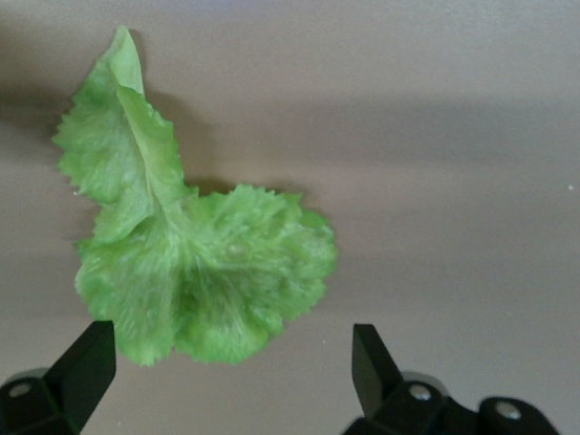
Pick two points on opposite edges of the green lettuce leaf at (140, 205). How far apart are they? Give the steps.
Real span ≈ 14.8 cm
Opposite edges: (59, 127), (275, 335)
Apparent span = √((275 - 59)² + (335 - 127)²) = 300 px
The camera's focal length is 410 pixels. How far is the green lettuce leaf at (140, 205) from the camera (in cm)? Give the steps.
Distance from the camera = focal length × real span / apparent span = 410 × 14.8 / 300 = 20.2 cm
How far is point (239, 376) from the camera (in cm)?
23.6
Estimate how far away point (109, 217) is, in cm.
18.3
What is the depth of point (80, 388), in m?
0.122
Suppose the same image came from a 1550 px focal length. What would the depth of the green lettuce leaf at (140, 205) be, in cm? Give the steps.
Distance from the camera = focal length × real span / apparent span = 1550 × 14.8 / 300 = 76.5 cm
